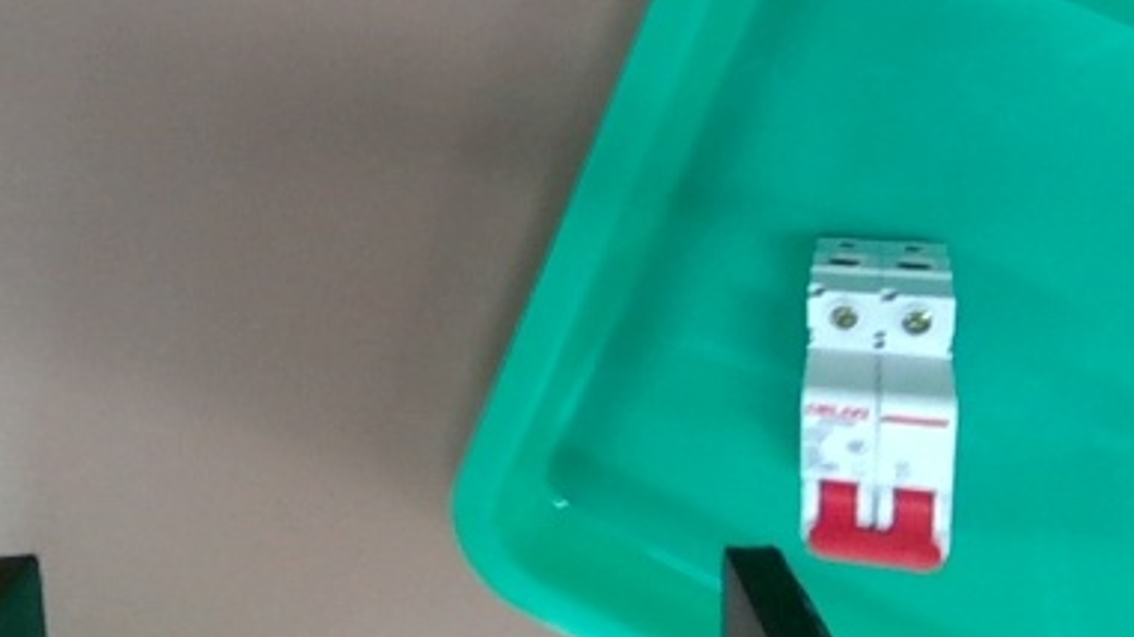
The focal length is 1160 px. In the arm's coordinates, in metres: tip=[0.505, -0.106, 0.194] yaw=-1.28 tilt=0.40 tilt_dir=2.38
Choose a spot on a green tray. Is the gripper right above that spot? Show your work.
Green tray: pixel (900, 43)
Where the gripper would land: (628, 182)
Offset right in the image ≈ 0.068 m
Offset up in the image ≈ 0.038 m
Image right, in the arm's axes = (cos(yaw), sin(yaw)) = (cos(-1.28), sin(-1.28)) = (0.287, -0.958)
Image up, in the arm's axes = (-sin(yaw), cos(yaw)) = (0.958, 0.287)
Move = offset right × image right + offset up × image up = 0.068 × (0.287, -0.958) + 0.038 × (0.958, 0.287) = (0.056, -0.054) m
Target = tip + move = (0.505, -0.106) + (0.056, -0.054) = (0.561, -0.160) m
Distance to move = √(0.056² + (-0.054)²) = 0.078 m
Lined up (within 0.02 m)? 0.078 ≥ 0.02, so no
